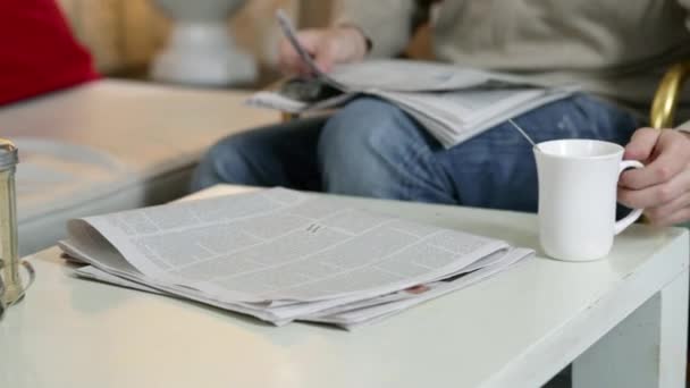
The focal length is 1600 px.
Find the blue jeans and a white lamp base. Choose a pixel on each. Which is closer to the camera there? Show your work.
Blue jeans: at (407, 155), depth ≈ 178.7 cm
White lamp base: at (203, 57), depth ≈ 291.6 cm
Compare the depths: 178.7 < 291.6
Answer: blue jeans
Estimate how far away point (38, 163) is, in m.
2.013
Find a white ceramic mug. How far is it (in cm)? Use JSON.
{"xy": [580, 197], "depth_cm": 146.3}
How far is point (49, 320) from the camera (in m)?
1.409
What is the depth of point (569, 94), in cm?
183.2
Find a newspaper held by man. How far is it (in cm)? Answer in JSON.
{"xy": [413, 91], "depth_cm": 179.9}
